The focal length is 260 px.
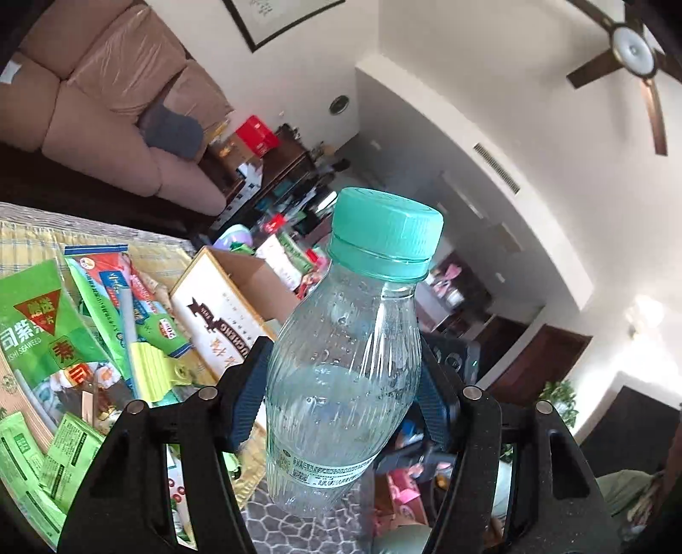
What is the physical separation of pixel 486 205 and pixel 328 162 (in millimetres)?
2202

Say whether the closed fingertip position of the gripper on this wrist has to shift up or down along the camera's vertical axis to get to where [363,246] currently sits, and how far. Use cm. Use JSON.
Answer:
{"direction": "up", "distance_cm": 4.3}

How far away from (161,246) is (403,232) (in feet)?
2.213

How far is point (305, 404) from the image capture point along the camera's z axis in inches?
3.26

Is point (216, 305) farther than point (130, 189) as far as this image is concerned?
No

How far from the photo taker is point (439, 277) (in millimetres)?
2415

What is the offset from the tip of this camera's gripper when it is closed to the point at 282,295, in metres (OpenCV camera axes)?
(-0.146, 0.020, 0.547)

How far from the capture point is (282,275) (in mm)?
848

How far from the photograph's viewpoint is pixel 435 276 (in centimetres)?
241.0

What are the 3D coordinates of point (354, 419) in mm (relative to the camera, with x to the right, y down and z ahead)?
(6, 51, 83)

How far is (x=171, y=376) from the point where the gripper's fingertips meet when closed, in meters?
0.250

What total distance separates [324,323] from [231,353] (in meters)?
0.386

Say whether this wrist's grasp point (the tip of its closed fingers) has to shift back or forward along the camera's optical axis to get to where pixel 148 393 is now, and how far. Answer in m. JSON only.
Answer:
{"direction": "forward", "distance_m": 0.088}

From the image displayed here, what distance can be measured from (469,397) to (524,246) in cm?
337.1

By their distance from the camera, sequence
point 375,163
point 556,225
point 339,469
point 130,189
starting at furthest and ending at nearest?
point 375,163 > point 556,225 > point 130,189 > point 339,469

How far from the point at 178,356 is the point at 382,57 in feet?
11.248

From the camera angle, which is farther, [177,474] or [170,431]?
[177,474]

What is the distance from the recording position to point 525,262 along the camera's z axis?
2.782 metres

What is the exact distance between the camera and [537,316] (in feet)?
9.659

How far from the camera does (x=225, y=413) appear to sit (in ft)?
0.222

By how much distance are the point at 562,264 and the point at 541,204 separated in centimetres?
73.0

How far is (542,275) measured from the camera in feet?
8.552

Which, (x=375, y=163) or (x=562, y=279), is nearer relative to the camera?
(x=562, y=279)

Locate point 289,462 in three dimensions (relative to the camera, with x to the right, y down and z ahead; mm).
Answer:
(-23, 86, 97)

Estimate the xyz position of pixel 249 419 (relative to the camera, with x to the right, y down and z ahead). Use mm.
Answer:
(-31, 50, 77)

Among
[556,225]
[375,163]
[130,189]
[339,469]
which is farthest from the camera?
[375,163]

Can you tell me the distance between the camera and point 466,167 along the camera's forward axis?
2.488m
